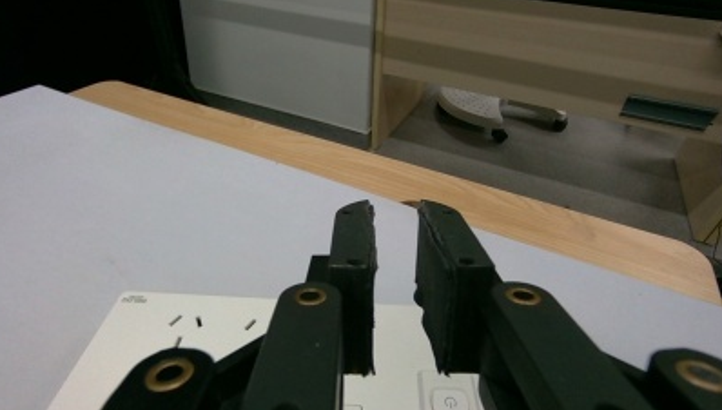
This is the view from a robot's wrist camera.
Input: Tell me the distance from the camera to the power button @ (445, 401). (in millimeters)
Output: Approx. 193 mm.
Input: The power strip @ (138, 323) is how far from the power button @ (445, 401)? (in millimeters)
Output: Approx. 174 mm.
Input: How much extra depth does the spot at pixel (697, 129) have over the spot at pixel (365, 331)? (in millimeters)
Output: Approx. 1026 mm.
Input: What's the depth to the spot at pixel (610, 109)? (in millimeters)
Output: Approx. 1190 mm.
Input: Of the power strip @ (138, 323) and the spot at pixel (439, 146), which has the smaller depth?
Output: The power strip @ (138, 323).
